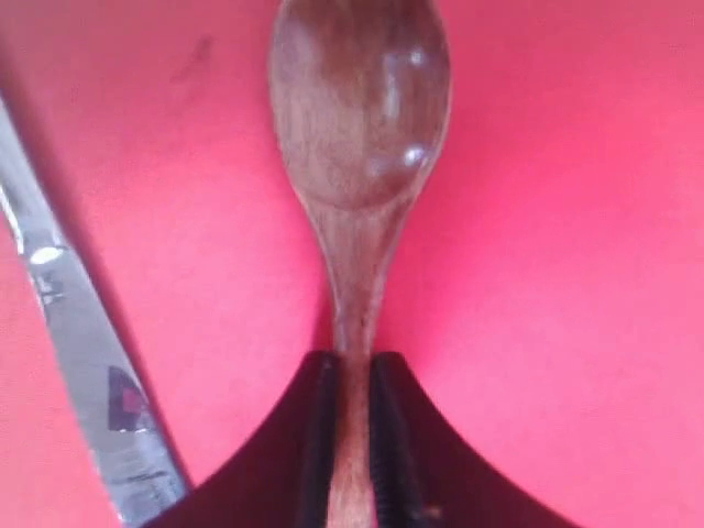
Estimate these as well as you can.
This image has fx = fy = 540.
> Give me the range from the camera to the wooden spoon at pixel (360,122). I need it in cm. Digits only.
10.7
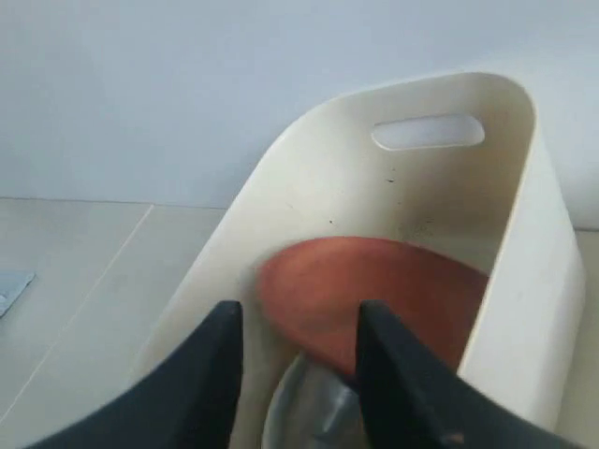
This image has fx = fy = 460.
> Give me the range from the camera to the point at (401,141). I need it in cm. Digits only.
30.7
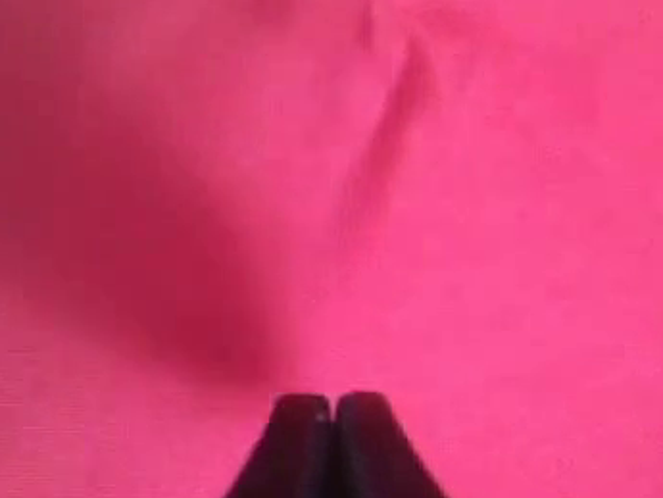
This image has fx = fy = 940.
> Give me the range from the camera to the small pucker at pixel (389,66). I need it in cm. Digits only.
14.4
